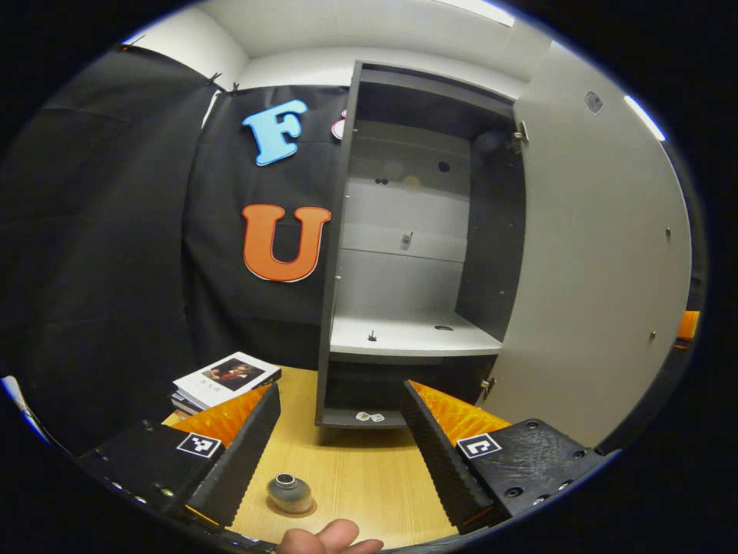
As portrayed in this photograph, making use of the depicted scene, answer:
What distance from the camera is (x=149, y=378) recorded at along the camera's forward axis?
1.768 feet

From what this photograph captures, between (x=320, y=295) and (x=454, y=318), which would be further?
(x=320, y=295)

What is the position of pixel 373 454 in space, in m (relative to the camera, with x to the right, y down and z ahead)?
(0.021, 0.458, 0.425)

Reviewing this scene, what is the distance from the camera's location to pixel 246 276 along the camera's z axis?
2.509ft

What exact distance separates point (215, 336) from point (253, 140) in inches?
34.49

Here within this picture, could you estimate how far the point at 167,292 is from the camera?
63.9cm

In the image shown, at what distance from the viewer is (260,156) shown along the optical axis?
2.417 ft

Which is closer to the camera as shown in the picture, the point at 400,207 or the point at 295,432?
the point at 295,432

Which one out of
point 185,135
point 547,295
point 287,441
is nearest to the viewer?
point 547,295

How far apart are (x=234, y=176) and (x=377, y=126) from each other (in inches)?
21.12

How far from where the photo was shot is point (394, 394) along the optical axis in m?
0.511

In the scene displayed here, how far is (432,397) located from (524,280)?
1.213ft

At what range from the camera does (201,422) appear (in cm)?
7.6

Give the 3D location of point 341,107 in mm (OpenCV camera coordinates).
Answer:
(-89, -766, 754)

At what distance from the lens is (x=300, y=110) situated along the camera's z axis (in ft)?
2.392

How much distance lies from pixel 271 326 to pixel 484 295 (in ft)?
2.227

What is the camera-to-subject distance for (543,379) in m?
0.282

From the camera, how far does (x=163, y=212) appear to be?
22.55 inches

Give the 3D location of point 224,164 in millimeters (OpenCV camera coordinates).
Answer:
(-523, -481, 708)

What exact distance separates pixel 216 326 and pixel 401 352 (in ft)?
2.472

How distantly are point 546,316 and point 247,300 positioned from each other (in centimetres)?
84.1

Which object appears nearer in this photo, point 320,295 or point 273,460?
point 273,460

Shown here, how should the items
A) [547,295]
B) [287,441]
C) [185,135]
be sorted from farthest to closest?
[185,135]
[287,441]
[547,295]
